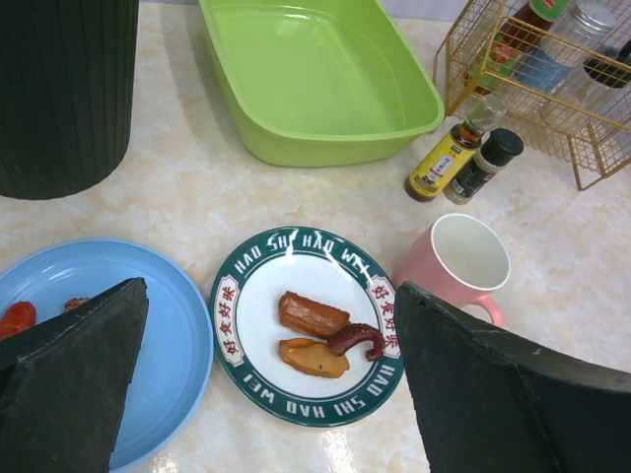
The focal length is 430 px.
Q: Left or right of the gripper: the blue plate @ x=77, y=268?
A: I'm going with left.
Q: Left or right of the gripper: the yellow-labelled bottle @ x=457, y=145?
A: I'm going with right.
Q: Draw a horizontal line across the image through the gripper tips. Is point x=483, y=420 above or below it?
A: Point x=483, y=420 appears below the gripper tips in the image.
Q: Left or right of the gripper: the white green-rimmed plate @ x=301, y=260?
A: I'm going with right.
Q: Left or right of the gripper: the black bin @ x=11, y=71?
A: I'm going with left.
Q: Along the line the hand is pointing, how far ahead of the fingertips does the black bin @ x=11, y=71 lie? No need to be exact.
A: 19 cm.
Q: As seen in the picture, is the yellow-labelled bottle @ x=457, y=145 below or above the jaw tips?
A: The yellow-labelled bottle @ x=457, y=145 appears above the jaw tips in the picture.
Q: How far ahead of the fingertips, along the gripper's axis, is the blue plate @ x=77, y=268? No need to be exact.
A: Approx. 15 cm.
